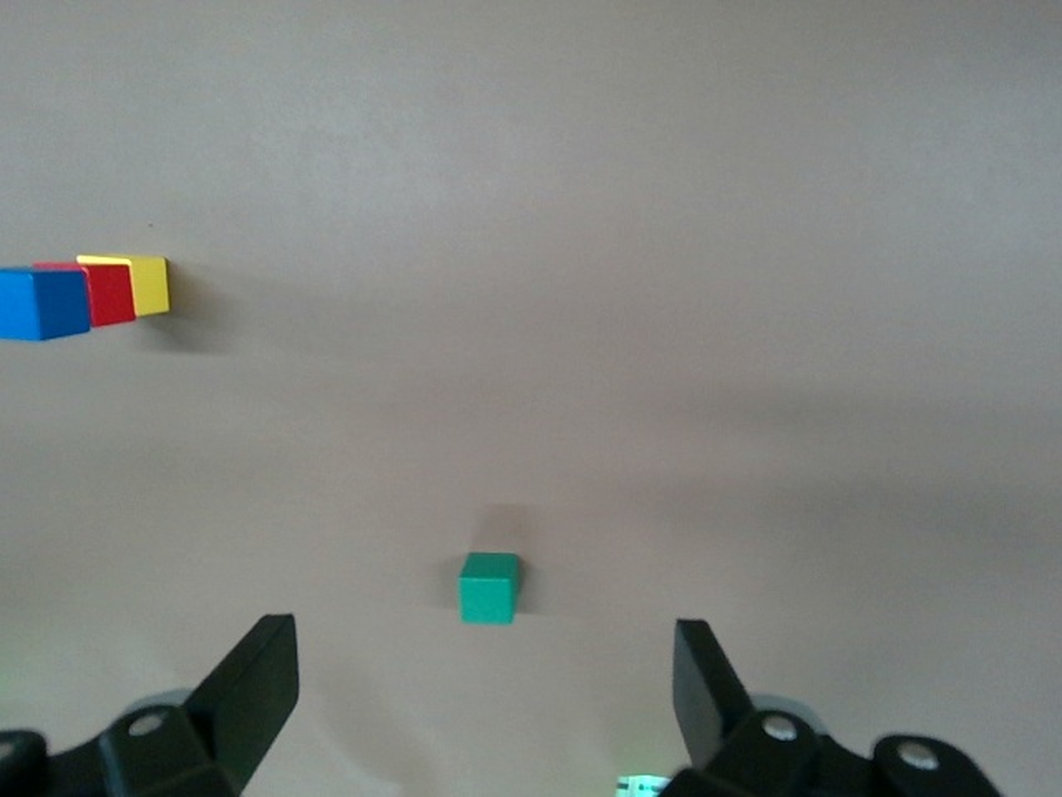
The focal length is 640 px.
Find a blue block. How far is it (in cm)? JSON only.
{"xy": [42, 303], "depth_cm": 46.2}
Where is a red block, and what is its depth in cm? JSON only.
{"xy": [108, 283], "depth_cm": 52.9}
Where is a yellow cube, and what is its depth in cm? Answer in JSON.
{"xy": [145, 266], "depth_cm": 57.3}
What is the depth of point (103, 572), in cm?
69.1
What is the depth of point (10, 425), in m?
0.655
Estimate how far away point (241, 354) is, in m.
0.613
